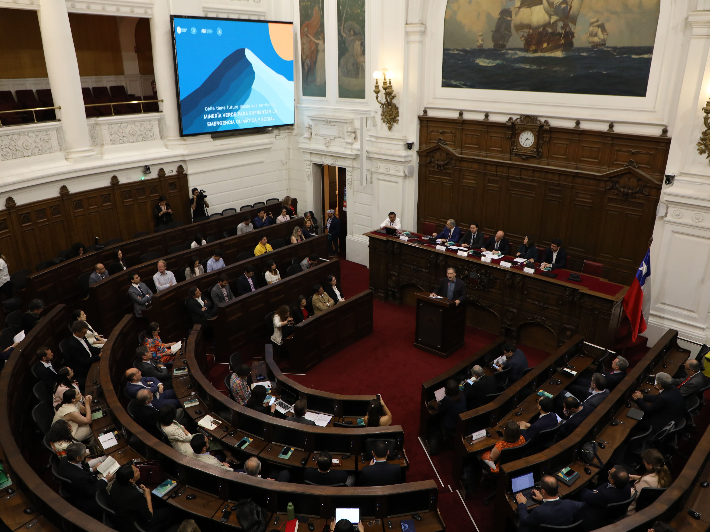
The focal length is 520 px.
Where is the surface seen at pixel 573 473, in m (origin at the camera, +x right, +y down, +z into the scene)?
(2.22, 2.11, 5.25)

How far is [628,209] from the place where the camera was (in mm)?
8999

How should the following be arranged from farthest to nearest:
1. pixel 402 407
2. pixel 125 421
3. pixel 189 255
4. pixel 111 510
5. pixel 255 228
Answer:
pixel 255 228, pixel 189 255, pixel 402 407, pixel 125 421, pixel 111 510

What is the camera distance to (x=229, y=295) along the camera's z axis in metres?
9.17

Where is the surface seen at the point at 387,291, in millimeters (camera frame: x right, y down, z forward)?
(685, 529, 10925)

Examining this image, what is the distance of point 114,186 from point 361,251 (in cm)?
575

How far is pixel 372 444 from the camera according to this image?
17.7 feet

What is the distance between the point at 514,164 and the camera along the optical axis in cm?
1016

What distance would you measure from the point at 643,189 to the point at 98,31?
12.9 metres

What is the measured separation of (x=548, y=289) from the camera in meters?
8.53

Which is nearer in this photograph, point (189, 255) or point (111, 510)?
point (111, 510)

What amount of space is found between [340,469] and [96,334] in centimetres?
486

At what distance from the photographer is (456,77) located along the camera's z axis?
10667mm

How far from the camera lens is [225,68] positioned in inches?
483

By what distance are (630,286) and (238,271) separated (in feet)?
22.4

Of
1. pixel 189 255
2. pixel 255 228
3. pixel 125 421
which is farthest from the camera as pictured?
pixel 255 228

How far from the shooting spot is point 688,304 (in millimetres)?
8405

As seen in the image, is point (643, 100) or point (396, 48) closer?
point (643, 100)

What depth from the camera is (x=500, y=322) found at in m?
9.33

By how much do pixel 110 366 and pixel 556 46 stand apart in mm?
8926

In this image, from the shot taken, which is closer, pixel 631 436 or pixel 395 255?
pixel 631 436

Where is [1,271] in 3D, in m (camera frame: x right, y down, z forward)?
(-5.92, 0.09, 8.87)

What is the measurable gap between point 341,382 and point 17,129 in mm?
7481
